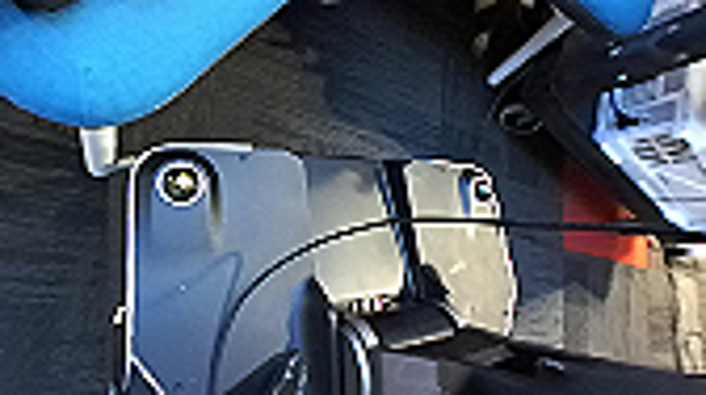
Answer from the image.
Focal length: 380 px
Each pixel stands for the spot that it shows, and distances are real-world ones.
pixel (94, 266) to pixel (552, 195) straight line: 149.4 centimeters
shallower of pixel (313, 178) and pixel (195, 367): pixel (195, 367)
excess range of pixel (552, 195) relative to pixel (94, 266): 80.1 centimeters
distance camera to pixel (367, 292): 60.8 centimeters
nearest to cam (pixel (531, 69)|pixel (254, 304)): pixel (254, 304)
